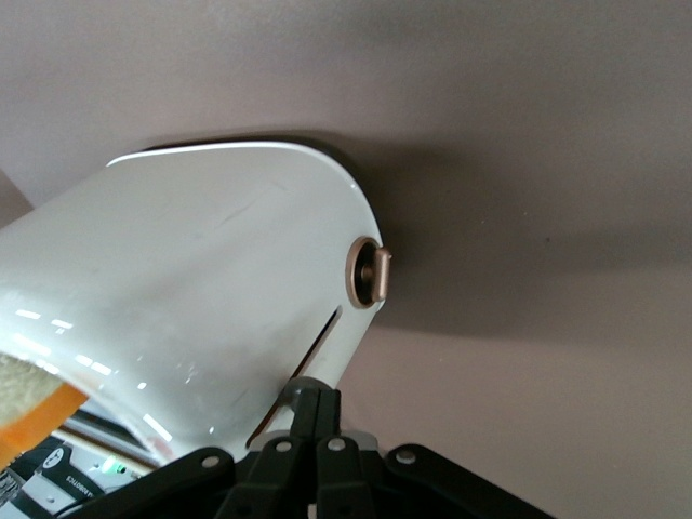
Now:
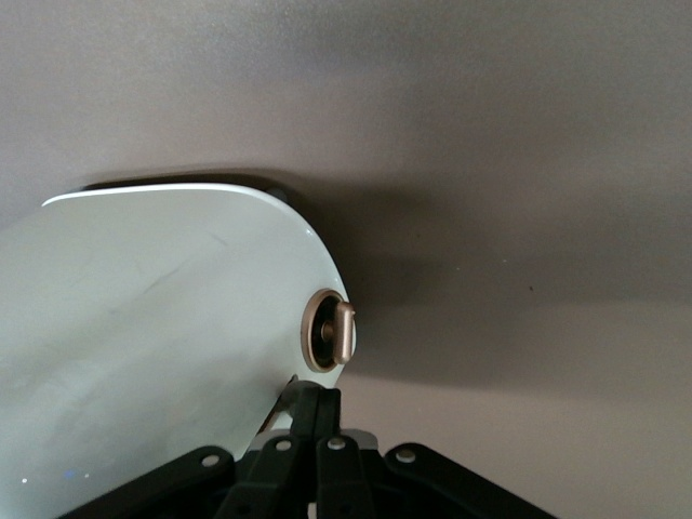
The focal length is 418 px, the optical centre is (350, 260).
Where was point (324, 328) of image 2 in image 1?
[364, 270]
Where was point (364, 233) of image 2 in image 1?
[400, 188]
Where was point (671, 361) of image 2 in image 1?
[671, 305]
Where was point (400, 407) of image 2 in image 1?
[423, 356]
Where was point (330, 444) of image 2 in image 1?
on the gripper
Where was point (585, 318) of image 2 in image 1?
[595, 266]
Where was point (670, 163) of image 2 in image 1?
[674, 121]
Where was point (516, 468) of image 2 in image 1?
[527, 414]
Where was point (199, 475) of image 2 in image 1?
on the gripper
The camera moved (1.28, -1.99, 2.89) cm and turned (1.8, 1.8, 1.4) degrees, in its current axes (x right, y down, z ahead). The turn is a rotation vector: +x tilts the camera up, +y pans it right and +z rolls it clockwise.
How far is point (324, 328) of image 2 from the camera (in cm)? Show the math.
Same point in image 1: (364, 270)
Lens distortion: small
Without the rotation = (364, 270) rotated by (-1.8, -1.8, -1.4) degrees = (351, 283)
Parallax in y = 283 - 328 = -45 px
Pixels from centre = 283 - 260 = 23 px
Depth = (focal length · move down - pixels from centre · move ahead) / parallax = (418 · (-1.99) - 23 · 2.89) / (-45) = (-831.82 - 66.47) / (-45) = -898.29 / (-45) = 20.0 cm
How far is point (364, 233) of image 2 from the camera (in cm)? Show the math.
Same point in image 1: (400, 188)
Lens distortion: small
Without the rotation = (400, 188) rotated by (-1.8, -1.8, -1.4) degrees = (385, 201)
Parallax in y = 201 - 233 = -32 px
Pixels from centre = 201 - 260 = -59 px
Depth = (focal length · move down - pixels from centre · move ahead) / parallax = (418 · (-1.99) - (-59) · 2.89) / (-32) = (-831.82 - (-170.51)) / (-32) = -661.31 / (-32) = 20.7 cm
